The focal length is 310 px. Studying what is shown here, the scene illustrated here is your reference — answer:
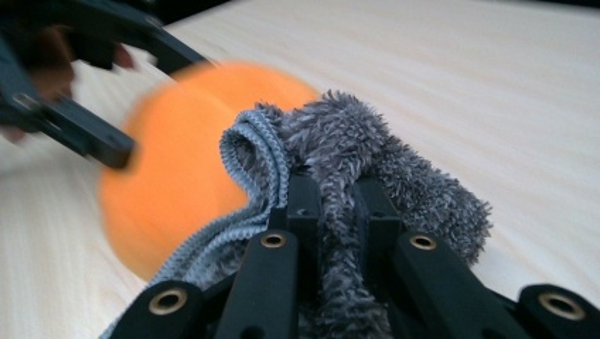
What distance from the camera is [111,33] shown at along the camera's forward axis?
0.17m

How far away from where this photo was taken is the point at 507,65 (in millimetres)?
296

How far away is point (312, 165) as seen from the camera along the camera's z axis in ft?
0.31

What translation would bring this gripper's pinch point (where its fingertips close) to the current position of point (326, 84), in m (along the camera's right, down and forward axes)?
(0.018, -0.094, 0.202)

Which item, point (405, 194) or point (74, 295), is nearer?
point (405, 194)

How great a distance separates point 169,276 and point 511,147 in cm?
23.4

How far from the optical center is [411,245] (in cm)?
6.7

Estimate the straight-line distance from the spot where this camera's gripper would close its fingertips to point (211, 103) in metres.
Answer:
0.06

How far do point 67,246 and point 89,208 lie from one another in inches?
1.29

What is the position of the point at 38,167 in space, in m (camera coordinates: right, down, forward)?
(-0.235, -0.002, 0.275)

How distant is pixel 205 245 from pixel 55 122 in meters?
0.10

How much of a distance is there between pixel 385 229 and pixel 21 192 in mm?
309

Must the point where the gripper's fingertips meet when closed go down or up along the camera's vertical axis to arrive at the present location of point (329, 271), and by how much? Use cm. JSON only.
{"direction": "down", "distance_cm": 2.0}

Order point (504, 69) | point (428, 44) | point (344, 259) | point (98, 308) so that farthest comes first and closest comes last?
1. point (428, 44)
2. point (504, 69)
3. point (98, 308)
4. point (344, 259)

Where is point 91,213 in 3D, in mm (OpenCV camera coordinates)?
(-154, 33, 226)

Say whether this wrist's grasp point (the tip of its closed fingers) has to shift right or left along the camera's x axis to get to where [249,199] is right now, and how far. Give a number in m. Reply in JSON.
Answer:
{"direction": "left", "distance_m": 0.025}

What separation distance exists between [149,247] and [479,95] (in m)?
0.28

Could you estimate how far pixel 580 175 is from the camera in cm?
19.3

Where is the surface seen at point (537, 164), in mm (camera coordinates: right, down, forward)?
(159, -3, 204)

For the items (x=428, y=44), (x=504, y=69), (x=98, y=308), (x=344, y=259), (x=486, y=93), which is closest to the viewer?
(x=344, y=259)

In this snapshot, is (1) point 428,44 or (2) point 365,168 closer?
(2) point 365,168

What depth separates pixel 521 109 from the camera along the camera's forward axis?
24.7cm

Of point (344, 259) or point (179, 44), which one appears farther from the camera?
point (179, 44)

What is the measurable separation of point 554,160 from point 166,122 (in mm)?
241

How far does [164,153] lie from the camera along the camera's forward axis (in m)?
0.13

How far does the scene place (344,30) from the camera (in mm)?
407

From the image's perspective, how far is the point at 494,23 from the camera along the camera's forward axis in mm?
367
